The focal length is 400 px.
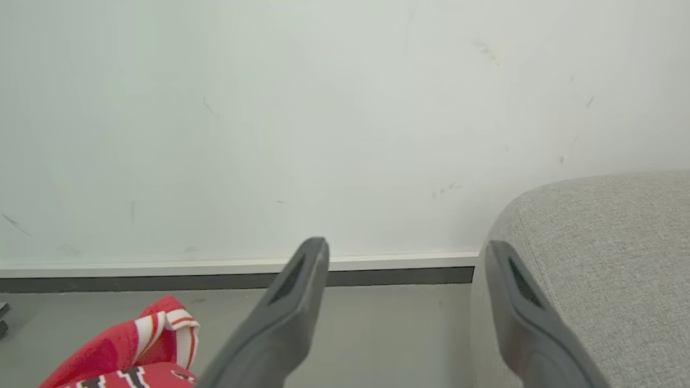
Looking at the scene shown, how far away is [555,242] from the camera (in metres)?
0.309

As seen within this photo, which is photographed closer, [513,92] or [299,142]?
[513,92]

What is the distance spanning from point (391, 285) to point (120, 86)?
1.865 feet

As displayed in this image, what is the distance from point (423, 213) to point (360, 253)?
151 millimetres

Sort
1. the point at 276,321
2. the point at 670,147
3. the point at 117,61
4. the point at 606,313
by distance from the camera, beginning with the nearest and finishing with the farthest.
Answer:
1. the point at 276,321
2. the point at 606,313
3. the point at 670,147
4. the point at 117,61

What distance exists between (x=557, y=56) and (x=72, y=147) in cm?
80.4

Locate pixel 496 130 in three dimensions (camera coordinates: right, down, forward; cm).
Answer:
(23.8, -10.2, 61.0)

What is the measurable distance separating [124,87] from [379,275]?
0.528m

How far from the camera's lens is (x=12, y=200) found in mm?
844

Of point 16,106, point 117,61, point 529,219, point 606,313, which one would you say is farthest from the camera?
point 16,106

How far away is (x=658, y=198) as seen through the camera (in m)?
0.306

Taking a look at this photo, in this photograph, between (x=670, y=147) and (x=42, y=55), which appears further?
(x=42, y=55)

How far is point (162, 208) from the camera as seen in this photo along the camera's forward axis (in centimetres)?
79.3

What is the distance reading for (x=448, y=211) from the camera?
0.695 m

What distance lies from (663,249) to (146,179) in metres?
0.776

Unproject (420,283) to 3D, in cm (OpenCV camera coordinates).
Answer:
(14.9, 17.9, 77.6)

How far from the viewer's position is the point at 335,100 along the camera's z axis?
2.084 ft

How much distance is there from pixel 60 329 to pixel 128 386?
761 millimetres

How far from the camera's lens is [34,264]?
91.9 cm

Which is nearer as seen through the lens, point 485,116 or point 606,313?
point 606,313

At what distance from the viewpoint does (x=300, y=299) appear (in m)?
0.088

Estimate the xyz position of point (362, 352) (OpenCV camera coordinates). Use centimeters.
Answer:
(2.7, 26.6, 65.7)

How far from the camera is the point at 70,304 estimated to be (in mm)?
897
